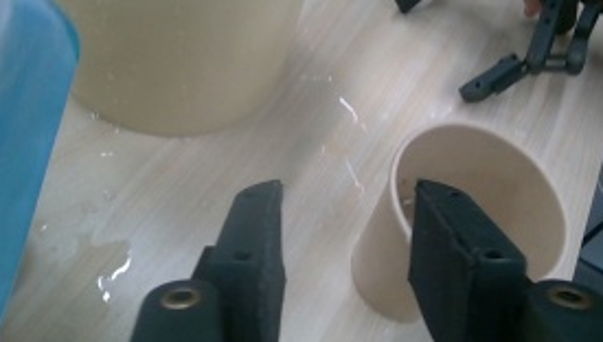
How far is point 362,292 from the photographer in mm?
233

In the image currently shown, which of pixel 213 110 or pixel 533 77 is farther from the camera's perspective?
pixel 533 77

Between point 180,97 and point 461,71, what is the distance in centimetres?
20.7

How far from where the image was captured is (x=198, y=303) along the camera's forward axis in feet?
0.227

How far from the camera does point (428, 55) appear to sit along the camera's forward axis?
34.1 centimetres

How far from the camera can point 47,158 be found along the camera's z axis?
10.1 centimetres

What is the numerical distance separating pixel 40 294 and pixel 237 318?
16.8 centimetres

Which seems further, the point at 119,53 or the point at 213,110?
the point at 213,110

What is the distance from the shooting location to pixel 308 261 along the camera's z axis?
0.240 meters

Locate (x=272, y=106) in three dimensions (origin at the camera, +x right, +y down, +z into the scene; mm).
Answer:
(-17, -38, 286)

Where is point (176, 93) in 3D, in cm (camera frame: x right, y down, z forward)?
(-6.0, -3.7, 22.8)

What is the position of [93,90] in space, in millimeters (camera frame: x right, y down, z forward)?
(-103, -39, 236)

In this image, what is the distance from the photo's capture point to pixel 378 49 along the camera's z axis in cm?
33.2

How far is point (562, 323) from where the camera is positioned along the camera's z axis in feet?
0.210

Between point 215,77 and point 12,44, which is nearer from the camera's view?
point 12,44

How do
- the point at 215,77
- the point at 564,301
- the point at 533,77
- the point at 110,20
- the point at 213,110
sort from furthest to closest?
the point at 533,77
the point at 213,110
the point at 215,77
the point at 110,20
the point at 564,301

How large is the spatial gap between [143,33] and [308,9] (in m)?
0.167

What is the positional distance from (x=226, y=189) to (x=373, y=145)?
9.4 centimetres

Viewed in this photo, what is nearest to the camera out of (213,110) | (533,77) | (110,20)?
(110,20)

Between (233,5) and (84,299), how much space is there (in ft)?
0.462

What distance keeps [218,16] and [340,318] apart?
14.8 cm

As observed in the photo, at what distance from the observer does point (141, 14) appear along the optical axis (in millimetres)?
185

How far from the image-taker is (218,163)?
0.845 feet
